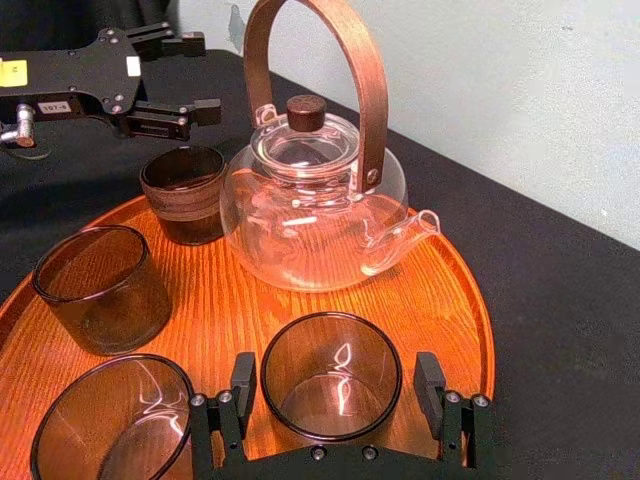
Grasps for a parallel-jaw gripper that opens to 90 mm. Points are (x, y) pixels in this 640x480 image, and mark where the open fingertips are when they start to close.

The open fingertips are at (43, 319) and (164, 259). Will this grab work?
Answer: Yes

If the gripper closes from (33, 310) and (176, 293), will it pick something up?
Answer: Yes

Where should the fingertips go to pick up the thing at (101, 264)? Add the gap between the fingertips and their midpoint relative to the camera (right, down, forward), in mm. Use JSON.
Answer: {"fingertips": [[37, 326], [172, 260]], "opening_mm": 88, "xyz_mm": [-140, 29, 258]}

